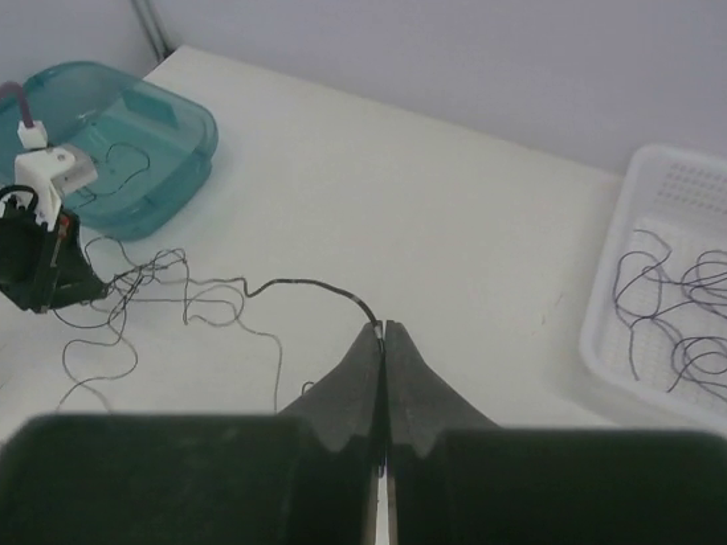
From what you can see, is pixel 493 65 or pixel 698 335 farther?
pixel 493 65

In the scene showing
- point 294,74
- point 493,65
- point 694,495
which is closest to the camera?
point 694,495

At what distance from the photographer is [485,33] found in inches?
27.21

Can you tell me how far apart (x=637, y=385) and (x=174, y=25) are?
1.002 m

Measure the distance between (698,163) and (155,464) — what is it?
76.1cm

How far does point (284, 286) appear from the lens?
69.2 centimetres

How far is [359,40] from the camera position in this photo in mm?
803

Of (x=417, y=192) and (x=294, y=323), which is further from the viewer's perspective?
(x=417, y=192)

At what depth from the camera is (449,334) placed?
2.094 ft

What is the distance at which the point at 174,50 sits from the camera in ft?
3.472

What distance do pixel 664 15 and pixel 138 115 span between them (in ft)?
2.554

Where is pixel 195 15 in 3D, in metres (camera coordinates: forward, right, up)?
(0.946, -0.306, 0.470)

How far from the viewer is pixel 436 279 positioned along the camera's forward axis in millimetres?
684

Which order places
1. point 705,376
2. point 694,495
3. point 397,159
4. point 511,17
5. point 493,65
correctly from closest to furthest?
point 694,495, point 705,376, point 511,17, point 493,65, point 397,159

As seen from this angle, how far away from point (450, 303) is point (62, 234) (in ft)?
1.426

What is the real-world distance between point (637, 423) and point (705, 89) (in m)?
0.411

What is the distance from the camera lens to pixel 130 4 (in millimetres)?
977

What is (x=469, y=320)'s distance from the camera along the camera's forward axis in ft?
2.124

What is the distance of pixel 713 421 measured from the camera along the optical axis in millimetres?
462

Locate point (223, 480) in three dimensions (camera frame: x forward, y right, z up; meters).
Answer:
(0.031, -0.008, -0.012)

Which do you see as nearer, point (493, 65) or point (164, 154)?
point (493, 65)

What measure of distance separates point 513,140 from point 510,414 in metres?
0.445

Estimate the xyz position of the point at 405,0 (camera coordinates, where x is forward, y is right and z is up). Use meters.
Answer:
(0.711, 0.059, 0.379)
